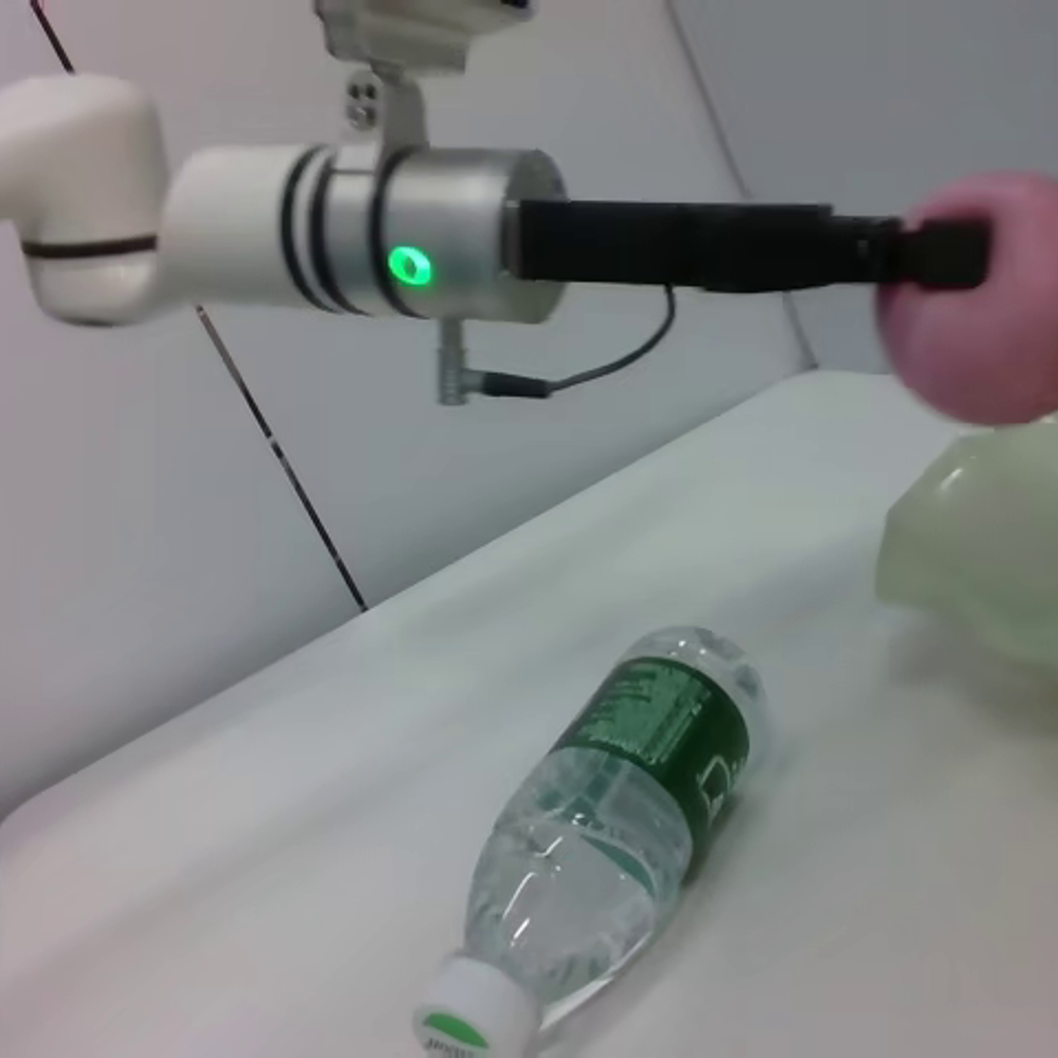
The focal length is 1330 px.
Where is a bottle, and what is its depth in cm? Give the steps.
Pixel: (594, 847)
Edges: (504, 806), (675, 899)
Size in pixels = sqrt((675 - 504)^2 + (899 - 806)^2) = 195 px
Real size: about 6.1 cm
Depth = focal length * real size / size in pixels = 1330 * 6.1 / 195 = 41.6 cm
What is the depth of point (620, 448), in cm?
93.1
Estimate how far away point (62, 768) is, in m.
0.826
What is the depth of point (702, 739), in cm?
44.6
